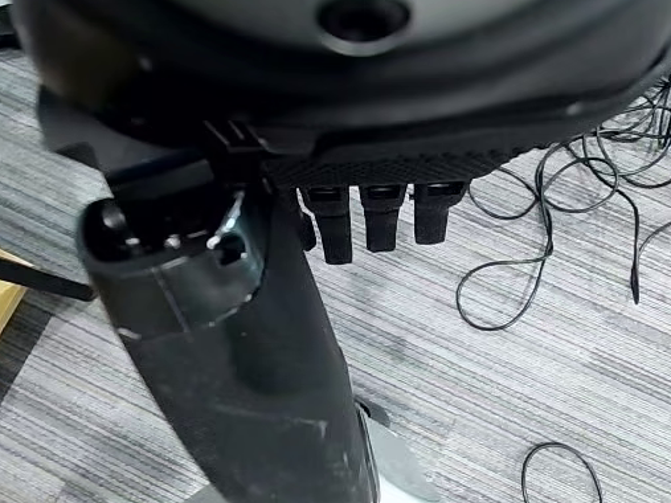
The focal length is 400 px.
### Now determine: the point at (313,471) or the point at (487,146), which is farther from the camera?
The point at (313,471).

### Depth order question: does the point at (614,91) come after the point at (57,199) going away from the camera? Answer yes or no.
No.

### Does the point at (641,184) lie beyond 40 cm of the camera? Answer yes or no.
Yes.

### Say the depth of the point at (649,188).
Approximately 65.5 cm.

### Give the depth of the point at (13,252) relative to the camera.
Approximately 66.7 cm.

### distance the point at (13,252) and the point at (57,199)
Approximately 11.0 cm.

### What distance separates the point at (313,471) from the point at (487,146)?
Approximately 7.2 cm.

